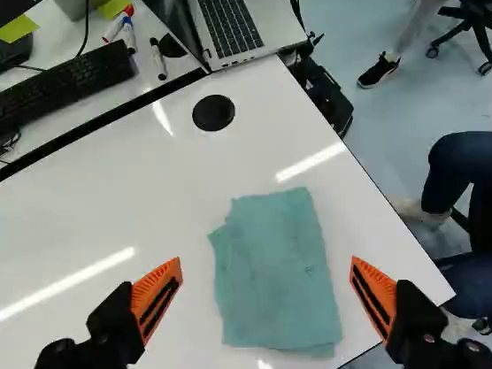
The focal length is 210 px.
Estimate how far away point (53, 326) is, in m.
0.345
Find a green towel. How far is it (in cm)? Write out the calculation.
Pixel: (276, 270)
Edge pixels: (258, 194), (284, 351)
Size in the image = sqrt((284 - 258)^2 + (351 - 194)^2) = 159 px
Actual size ≈ 24.6 cm
Distance = focal length * actual size / size in the image = 210 * 24.6 / 159 = 32.5 cm
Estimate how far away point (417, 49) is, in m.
1.394
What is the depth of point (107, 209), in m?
0.400
